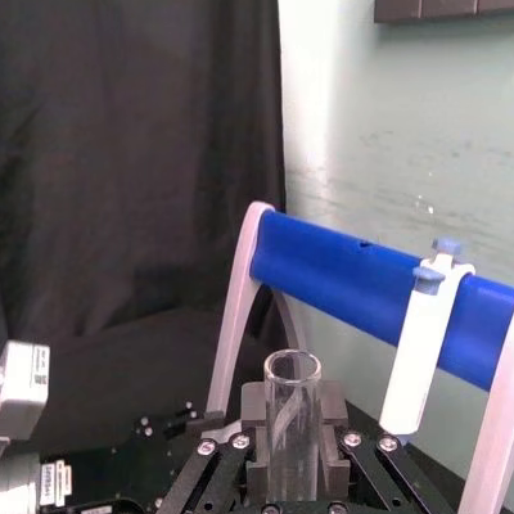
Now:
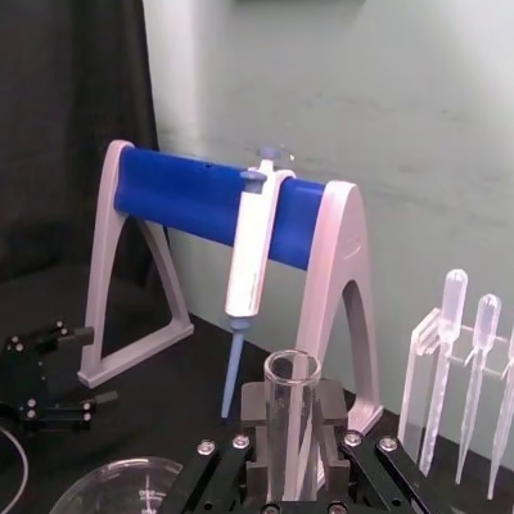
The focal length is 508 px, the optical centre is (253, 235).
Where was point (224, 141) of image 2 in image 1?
[353, 187]
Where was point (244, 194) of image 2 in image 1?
[415, 294]
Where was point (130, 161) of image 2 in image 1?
[271, 227]
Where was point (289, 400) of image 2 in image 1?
moved
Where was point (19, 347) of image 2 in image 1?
[148, 431]
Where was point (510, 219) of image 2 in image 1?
out of view
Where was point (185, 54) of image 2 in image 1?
[318, 95]
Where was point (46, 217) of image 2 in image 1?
[171, 260]
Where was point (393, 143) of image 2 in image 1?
out of view
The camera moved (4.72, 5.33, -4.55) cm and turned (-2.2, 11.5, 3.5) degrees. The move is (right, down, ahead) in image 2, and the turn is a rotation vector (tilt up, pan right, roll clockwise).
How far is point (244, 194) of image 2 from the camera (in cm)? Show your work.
Same point in image 1: (415, 294)
Lens distortion: small
Corrected for the turn = (415, 294) rotated by (2.2, -11.5, -3.5) degrees = (310, 266)
Disparity in y = 266 - 194 = 72 px
Pixels from centre = 266 - 235 = 31 px
Depth = (focal length · move down - pixels from centre · move ahead) / disparity = (508 · 5.33 - 31 · (-4.55)) / 72 = (2707.64 - (-141.05)) / 72 = 2848.69 / 72 = 39.6 cm
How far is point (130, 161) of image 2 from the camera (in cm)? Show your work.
Same point in image 1: (271, 227)
Lens distortion: small
Corrected for the turn = (271, 227) rotated by (2.2, -11.5, -3.5) degrees = (167, 209)
Disparity in y = 209 - 161 = 48 px
Pixels from centre = 209 - 235 = -26 px
Depth = (focal length · move down - pixels from centre · move ahead) / disparity = (508 · 5.33 - (-26) · (-4.55)) / 48 = (2707.64 - 118.3) / 48 = 2589.34 / 48 = 53.9 cm
